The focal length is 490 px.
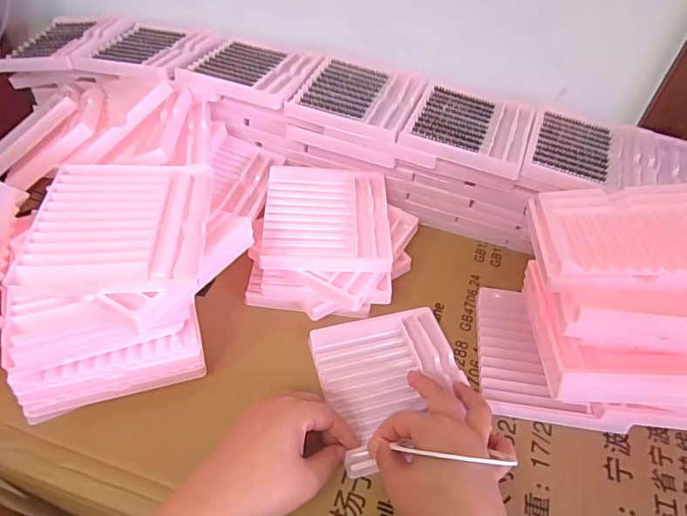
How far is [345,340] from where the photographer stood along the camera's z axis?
49.1cm

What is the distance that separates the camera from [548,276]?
0.402m

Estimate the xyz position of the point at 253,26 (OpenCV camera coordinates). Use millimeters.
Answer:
(-150, -384, 816)

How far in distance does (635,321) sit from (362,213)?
27.2 centimetres

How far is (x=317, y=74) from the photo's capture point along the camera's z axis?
603 mm

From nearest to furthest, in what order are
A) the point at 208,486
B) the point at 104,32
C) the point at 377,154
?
the point at 208,486
the point at 377,154
the point at 104,32

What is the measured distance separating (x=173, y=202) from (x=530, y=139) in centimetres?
38.6

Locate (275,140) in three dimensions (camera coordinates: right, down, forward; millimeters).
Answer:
(-84, -146, 611)

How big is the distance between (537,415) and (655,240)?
7.21 inches

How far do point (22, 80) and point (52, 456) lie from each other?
0.530 m

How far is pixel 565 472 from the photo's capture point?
41.7 cm

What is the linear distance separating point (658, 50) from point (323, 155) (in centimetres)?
39.5

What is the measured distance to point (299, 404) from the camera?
1.234ft

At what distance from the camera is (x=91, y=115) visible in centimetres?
51.9

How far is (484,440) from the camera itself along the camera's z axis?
0.384 meters

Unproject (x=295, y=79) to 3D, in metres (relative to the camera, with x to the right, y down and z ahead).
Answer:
(-0.058, -0.212, 0.585)

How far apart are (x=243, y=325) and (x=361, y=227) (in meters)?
0.157

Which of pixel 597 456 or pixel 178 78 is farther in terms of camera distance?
pixel 178 78

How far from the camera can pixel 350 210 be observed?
20.93 inches

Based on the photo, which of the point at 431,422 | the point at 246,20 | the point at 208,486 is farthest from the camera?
the point at 246,20

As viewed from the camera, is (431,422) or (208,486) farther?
(431,422)

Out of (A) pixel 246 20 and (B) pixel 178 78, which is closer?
(B) pixel 178 78

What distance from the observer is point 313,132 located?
0.565 meters
